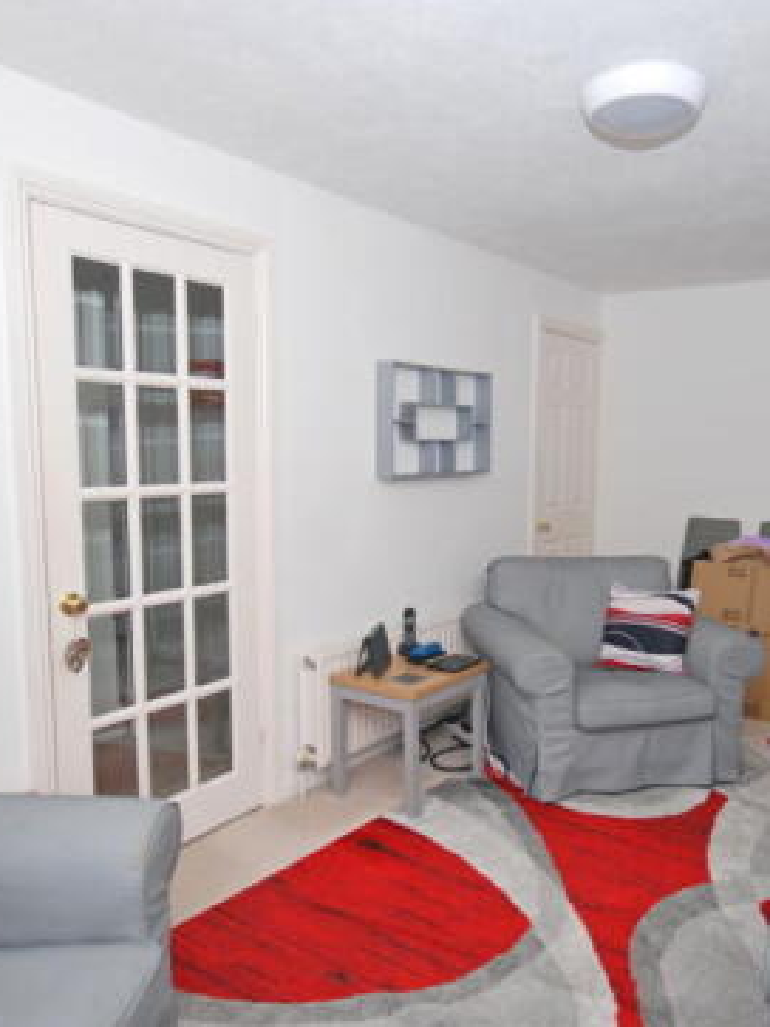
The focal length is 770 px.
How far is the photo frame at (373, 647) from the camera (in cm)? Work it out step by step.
Endpoints: (382, 622), (372, 677)
True size ~ 22.1 cm
Size in the image = sqrt((382 - 372)**2 + (677 - 622)**2) = 56 px
Depth = focal length * true size / size in the image = 770 * 22.1 / 56 = 303.9 cm
